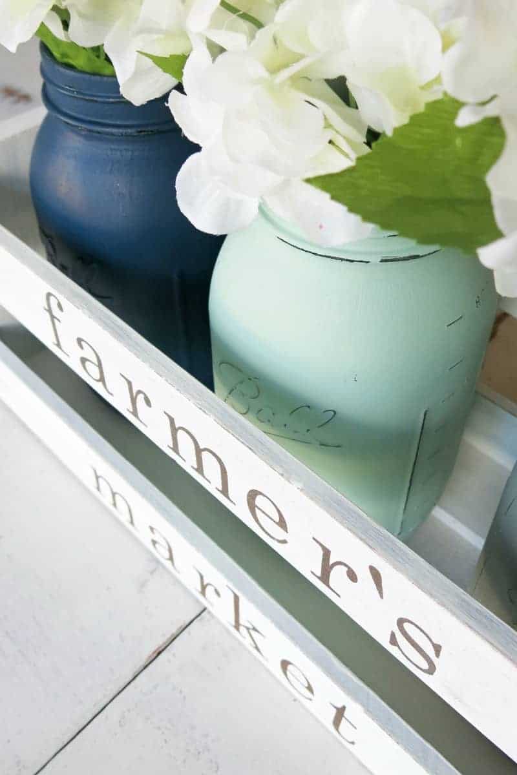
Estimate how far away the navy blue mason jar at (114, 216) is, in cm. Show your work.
Opposite edges: (41, 45), (212, 387)
Physical size ~ 15.5 cm
Apparent size = sqrt((212 - 41)**2 + (387 - 45)**2) = 382 px
Focal length ~ 720 px
Distance from the camera = focal length * physical size / apparent size = 720 * 15.5 / 382 = 29.2 cm
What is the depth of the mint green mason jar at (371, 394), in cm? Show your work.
Opposite edges: (470, 255), (394, 536)
Physical size ~ 9.5 cm
Apparent size = sqrt((470 - 394)**2 + (536 - 255)**2) = 291 px
Distance from the camera = focal length * physical size / apparent size = 720 * 9.5 / 291 = 23.5 cm
